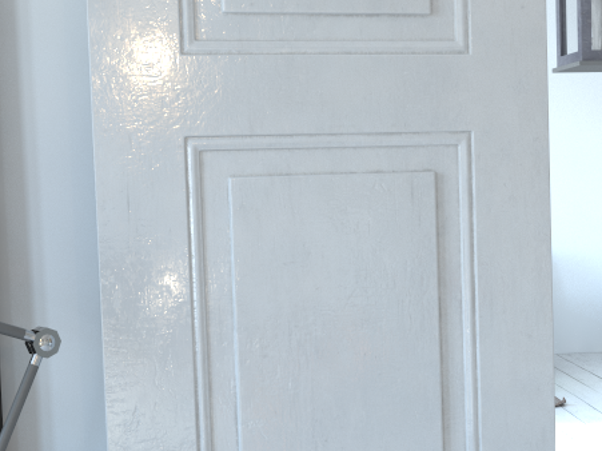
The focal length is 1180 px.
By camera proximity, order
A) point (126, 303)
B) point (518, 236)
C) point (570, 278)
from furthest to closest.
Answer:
point (570, 278), point (518, 236), point (126, 303)

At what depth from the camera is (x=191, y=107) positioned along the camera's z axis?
64.5 inches

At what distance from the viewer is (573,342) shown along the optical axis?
9.01m

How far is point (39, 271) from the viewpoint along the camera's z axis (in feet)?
5.87

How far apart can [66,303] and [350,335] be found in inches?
17.1

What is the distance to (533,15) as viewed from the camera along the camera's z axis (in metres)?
1.74

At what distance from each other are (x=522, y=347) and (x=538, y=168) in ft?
0.88

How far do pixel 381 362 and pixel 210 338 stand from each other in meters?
0.25

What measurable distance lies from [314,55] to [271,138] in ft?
0.43

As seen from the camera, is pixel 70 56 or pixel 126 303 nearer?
pixel 126 303

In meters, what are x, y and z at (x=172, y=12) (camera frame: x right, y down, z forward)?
(-0.17, -0.29, 1.63)

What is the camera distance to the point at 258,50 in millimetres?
1659

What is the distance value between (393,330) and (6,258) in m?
0.58

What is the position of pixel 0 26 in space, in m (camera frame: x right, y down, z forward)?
(-0.44, -0.29, 1.77)

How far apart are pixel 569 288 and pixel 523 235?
745 centimetres

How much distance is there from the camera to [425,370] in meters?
1.73

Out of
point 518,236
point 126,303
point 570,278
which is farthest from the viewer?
point 570,278

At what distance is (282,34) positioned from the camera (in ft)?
5.48

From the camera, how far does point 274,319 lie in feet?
5.49

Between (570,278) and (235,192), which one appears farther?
(570,278)

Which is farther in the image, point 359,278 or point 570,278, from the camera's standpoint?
point 570,278

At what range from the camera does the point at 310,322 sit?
168cm

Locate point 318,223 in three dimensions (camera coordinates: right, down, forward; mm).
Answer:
(25, -3, 1684)
